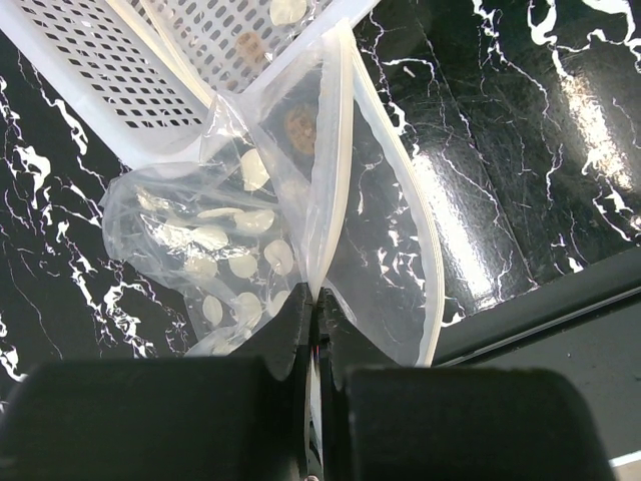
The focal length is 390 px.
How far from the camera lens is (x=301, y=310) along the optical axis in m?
0.12

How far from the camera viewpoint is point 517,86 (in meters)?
0.29

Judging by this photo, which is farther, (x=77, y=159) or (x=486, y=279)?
(x=77, y=159)

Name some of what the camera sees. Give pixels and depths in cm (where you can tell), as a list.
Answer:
- zipper (433,256)
- zip-top bag (215,241)
- white perforated basket (95,80): 24.3 cm

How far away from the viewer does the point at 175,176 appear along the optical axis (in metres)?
0.23

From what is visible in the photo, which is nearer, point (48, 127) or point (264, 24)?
point (264, 24)

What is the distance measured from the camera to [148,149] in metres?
0.23

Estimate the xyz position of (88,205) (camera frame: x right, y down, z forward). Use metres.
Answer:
(-0.214, -0.035, 0.355)

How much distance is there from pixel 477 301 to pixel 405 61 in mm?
201

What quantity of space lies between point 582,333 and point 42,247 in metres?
0.49

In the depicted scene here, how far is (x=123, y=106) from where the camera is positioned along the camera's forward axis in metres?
0.25

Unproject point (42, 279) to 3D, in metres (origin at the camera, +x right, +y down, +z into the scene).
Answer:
(-0.271, 0.034, 0.374)

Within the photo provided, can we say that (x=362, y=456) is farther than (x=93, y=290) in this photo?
No

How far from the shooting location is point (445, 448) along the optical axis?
3.1cm

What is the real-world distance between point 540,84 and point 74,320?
1.502 feet

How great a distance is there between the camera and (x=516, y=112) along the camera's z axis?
11.66 inches

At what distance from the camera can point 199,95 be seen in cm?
30.6

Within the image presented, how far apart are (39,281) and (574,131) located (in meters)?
0.49
